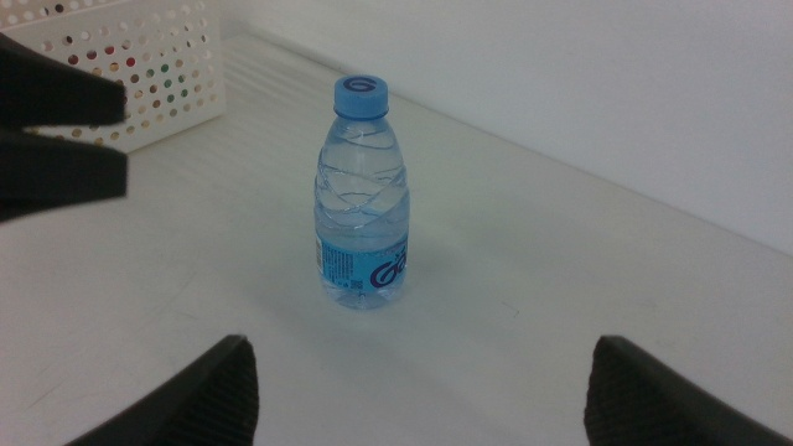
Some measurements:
**how much further forward from the jaw tips to the bottle
Roughly is fine. Spell it out.**
Nine inches

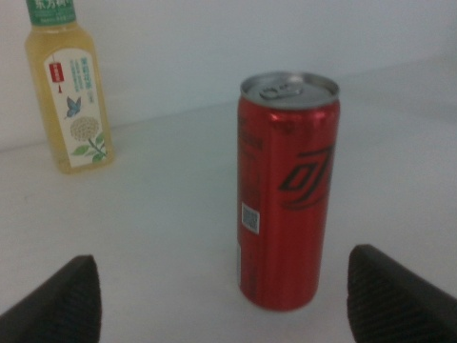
**how much further forward from the jaw tips to the red can
Roughly is fine. Spell it out.**
Five inches

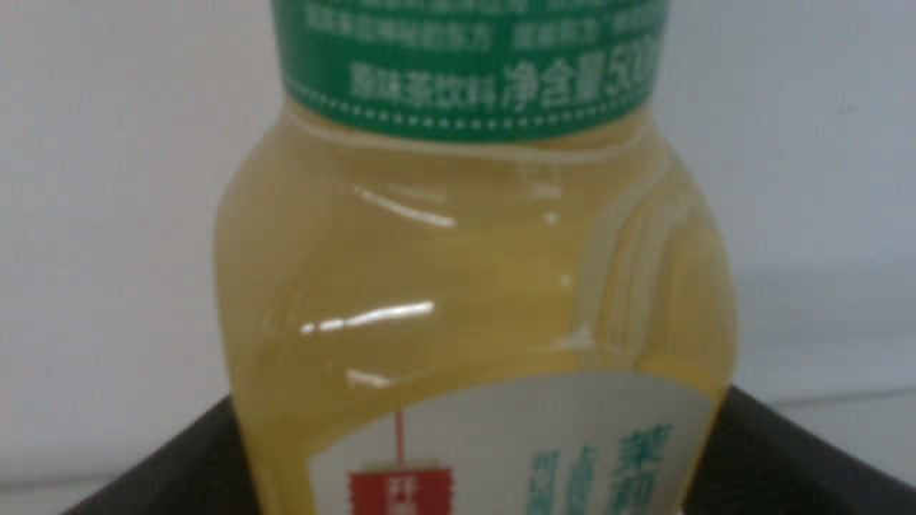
**how much further forward from the jaw tips to the yellow bottle
Roughly is fine. Spell it out.**
Three inches

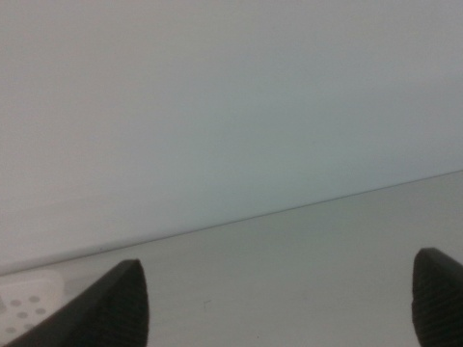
**how much further forward from the jaw tips to the dustbin at <20, 299>
Roughly is fine. Spell it out.**
Eleven inches

